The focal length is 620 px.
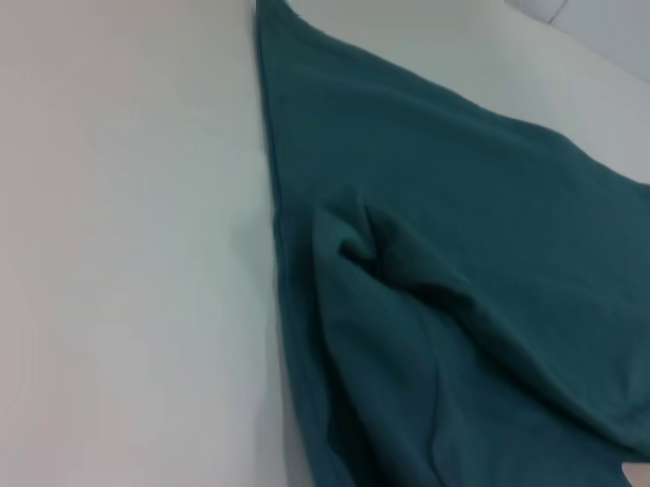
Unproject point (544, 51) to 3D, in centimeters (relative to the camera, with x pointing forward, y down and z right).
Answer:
(76.5, -24.1, 27.7)

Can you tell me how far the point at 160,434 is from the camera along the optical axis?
192 millimetres

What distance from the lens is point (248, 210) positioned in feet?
0.94

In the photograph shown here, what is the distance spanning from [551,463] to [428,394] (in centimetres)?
7.0

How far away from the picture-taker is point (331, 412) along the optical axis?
22.9 cm

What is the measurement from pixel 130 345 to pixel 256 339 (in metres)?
0.05

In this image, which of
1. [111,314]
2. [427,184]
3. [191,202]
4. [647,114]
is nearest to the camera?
[111,314]

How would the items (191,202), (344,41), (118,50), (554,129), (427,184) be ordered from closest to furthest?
(191,202)
(118,50)
(427,184)
(344,41)
(554,129)

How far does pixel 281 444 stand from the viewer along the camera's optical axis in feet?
0.69

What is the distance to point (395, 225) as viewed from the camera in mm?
312

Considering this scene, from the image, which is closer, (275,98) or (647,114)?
(275,98)

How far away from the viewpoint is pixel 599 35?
2.954 ft

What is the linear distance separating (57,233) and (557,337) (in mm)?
258

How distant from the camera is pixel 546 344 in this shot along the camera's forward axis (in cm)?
33.0

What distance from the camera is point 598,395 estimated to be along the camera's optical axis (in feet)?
1.06

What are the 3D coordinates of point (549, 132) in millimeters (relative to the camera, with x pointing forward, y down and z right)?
(545, -101, 202)

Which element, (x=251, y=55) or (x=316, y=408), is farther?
(x=251, y=55)

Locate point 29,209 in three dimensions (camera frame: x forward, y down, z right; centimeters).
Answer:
(22.5, -1.4, -10.4)

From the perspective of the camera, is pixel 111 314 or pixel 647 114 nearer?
pixel 111 314

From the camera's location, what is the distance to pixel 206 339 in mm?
225

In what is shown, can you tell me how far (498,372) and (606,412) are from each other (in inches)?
2.69

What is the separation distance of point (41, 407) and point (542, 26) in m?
0.84

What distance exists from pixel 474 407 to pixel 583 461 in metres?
0.06
